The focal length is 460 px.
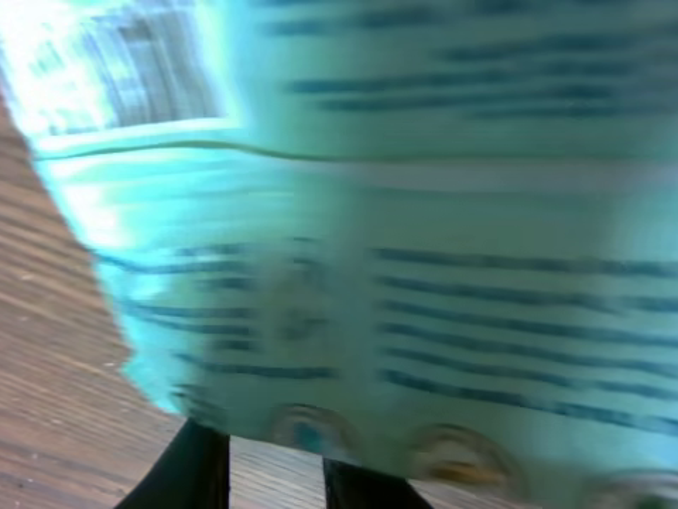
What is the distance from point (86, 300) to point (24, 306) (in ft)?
0.059

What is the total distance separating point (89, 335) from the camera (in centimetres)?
9.6

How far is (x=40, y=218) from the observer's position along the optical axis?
80 millimetres

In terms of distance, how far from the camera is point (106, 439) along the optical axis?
11.8 centimetres

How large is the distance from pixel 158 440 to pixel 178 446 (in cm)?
5.3

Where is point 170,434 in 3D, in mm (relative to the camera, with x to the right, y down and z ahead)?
(-43, 46, 112)

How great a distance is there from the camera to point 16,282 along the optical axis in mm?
91

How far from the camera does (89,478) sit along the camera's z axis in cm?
13.2

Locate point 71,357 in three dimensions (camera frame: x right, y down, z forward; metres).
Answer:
(-0.063, 0.024, 0.101)

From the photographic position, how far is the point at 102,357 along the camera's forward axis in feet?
0.327

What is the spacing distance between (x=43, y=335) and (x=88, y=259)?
3.1cm

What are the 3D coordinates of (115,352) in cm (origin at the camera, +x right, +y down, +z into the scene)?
(-5.0, 2.2, 9.8)

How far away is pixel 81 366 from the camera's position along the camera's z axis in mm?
103

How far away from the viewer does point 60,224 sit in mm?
80

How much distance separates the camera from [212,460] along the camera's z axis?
69mm
